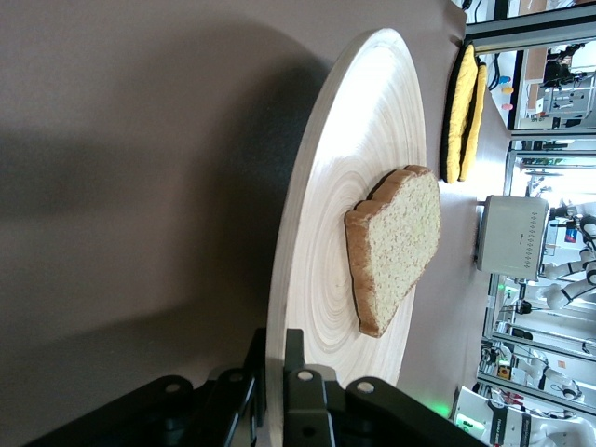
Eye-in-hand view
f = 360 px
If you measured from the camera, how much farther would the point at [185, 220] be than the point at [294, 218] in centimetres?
4.5 cm
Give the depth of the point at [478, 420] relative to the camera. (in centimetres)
111.9 cm
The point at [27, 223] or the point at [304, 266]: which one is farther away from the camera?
The point at [304, 266]
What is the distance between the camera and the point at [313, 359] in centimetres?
22.8 cm
